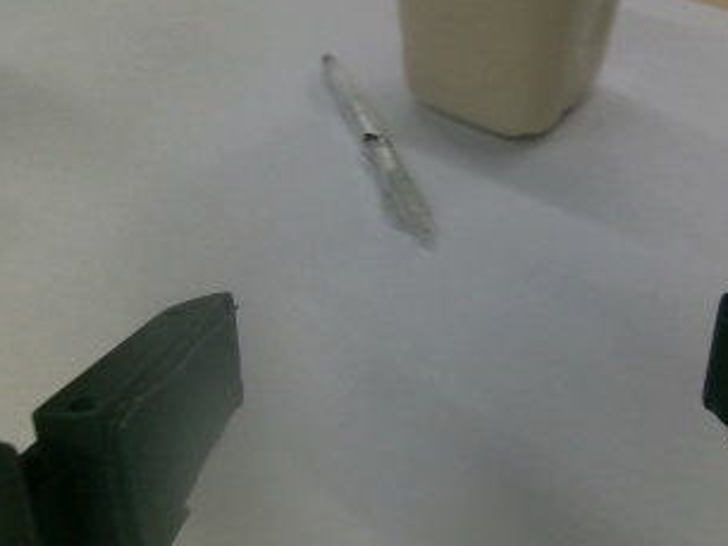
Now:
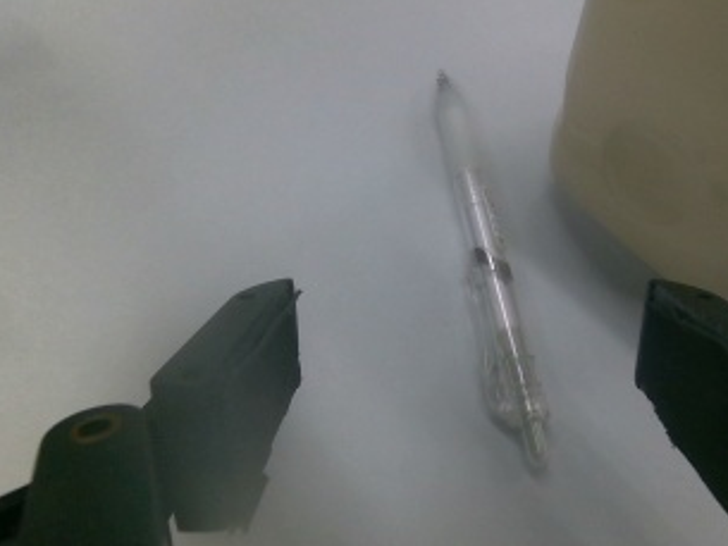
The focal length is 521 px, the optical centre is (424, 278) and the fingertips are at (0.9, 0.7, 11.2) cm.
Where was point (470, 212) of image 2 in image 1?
[357, 118]
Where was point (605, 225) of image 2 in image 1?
[451, 111]
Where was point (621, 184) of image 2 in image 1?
[448, 69]
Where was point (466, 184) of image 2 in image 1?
[352, 105]
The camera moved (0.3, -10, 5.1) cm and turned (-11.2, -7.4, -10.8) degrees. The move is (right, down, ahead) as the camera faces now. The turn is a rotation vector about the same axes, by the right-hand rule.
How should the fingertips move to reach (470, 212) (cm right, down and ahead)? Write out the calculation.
Match in image 1: (357, 118)
Lens distortion: small
Without the rotation = (357, 118) rotated by (11.2, 7.4, 10.8) degrees = (465, -5)
Parallax in y = -5 - 212 = -217 px
Pixels from centre = -5 - 278 = -283 px
Depth = (focal length · move down - pixels from centre · move ahead) / parallax = (521 · (-10) - (-283) · 5.1) / (-217) = (-5210 - (-1443.3)) / (-217) = -3766.7 / (-217) = 17.4 cm
Right of the camera = (x - centre x) · depth / focal length = (470 - 424) · 17.4 / 521 = 1.5 cm
Down from the camera = (y - centre y) · depth / focal length = (212 - 278) · 17.4 / 521 = -2.2 cm
Offset = (right, down, depth) - fingertips = (1.5, -2.2, 17.4) - (0.9, 0.7, 11.2) = (0.6, -2.9, 6.2) cm
Is that point where the fingertips would close? no
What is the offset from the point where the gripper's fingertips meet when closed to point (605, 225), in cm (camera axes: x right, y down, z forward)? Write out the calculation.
Match in image 1: (451, 111)
Lens distortion: small
Without the rotation = (451, 111) rotated by (11.2, 7.4, 10.8) degrees = (569, 1)
Parallax in y = 1 - 225 = -224 px
Pixels from centre = 1 - 278 = -277 px
Depth = (focal length · move down - pixels from centre · move ahead) / parallax = (521 · (-10) - (-277) · 5.1) / (-224) = (-5210 - (-1412.7)) / (-224) = -3797.3 / (-224) = 17.0 cm
Right of the camera = (x - centre x) · depth / focal length = (605 - 424) · 17.0 / 521 = 5.9 cm
Down from the camera = (y - centre y) · depth / focal length = (225 - 278) · 17.0 / 521 = -1.7 cm
Offset = (right, down, depth) - fingertips = (5.9, -1.7, 17.0) - (0.9, 0.7, 11.2) = (5.0, -2.4, 5.8) cm
Is that point where the fingertips would close? no
